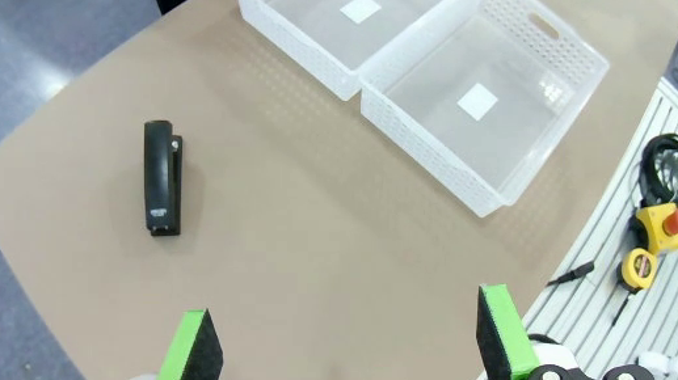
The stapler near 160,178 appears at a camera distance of 470 mm.
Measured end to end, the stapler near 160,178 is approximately 119 mm.
